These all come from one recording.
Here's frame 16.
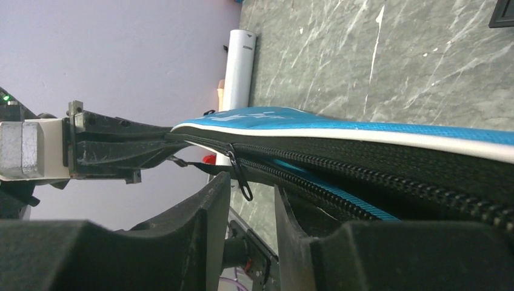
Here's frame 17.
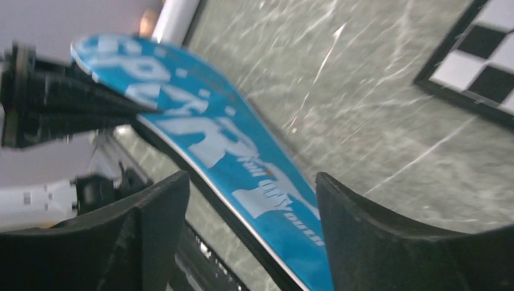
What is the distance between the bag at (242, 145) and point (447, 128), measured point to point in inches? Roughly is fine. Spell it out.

Nine inches.

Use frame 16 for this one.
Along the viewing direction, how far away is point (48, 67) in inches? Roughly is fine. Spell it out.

Twenty-four inches.

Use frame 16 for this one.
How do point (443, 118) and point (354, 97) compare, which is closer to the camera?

Point (443, 118).

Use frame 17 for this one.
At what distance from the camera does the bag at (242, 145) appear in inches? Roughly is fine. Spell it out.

Twelve inches.

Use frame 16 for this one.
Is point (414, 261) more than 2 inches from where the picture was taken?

Nope.

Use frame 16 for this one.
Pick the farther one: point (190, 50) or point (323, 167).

Point (190, 50).

